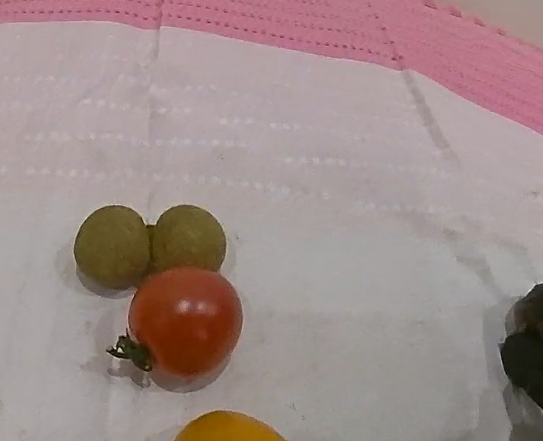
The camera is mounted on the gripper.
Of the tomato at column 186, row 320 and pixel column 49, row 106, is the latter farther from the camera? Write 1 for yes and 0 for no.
1
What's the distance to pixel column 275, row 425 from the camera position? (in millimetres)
129 millimetres.
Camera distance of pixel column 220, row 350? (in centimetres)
12.2 centimetres.
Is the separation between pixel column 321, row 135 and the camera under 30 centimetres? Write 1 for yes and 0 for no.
1
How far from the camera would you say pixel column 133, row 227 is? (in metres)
0.137 metres.
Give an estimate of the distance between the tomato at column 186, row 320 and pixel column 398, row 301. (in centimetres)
8.8 centimetres.
